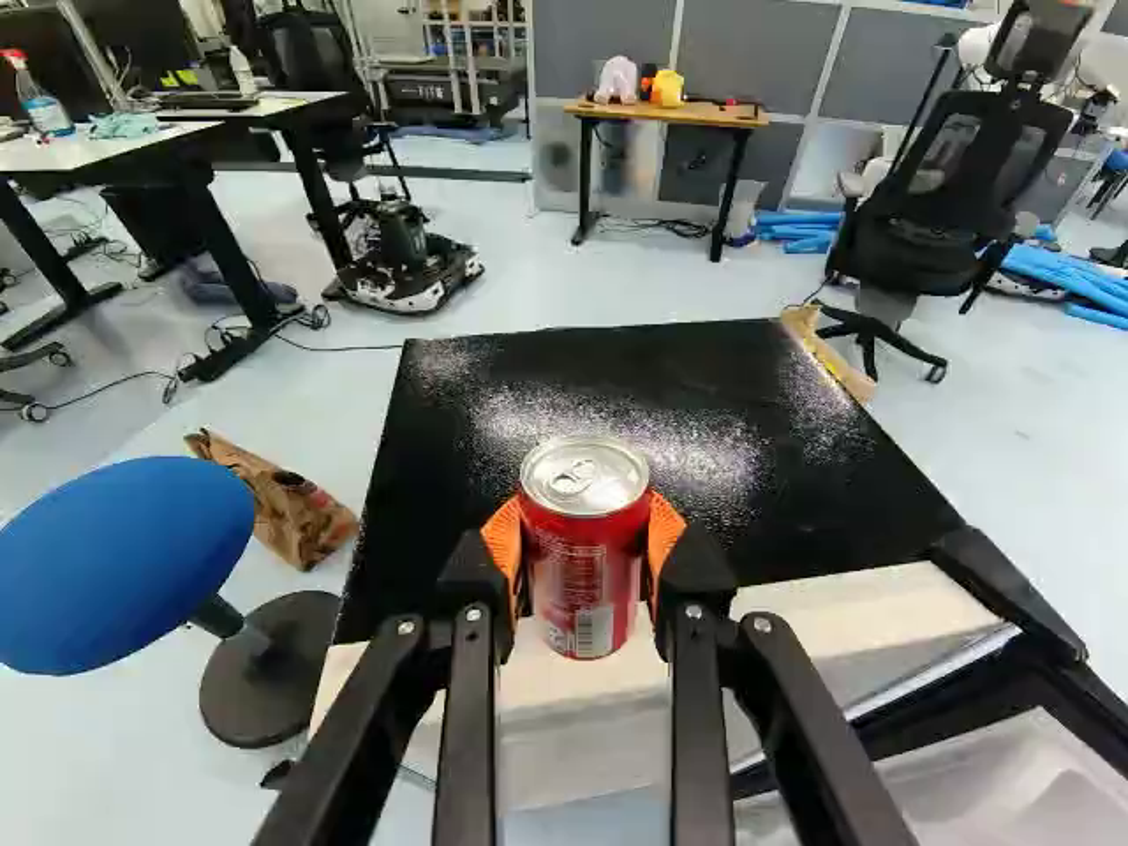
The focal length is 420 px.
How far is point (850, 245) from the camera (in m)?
1.667
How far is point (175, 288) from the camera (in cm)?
221.2
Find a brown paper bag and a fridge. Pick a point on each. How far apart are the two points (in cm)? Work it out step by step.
Brown paper bag: at (279, 501), depth ≈ 99.2 cm
Fridge: at (619, 413), depth ≈ 40.9 cm
Difference across the image ≈ 76.9 cm
Depth difference = 99.2 - 40.9 = 58.3 cm
Distance = sqrt(difference across the image^2 + depth difference^2) = sqrt(76.9^2 + 58.3^2) = 96.5 cm
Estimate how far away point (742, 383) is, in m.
0.444
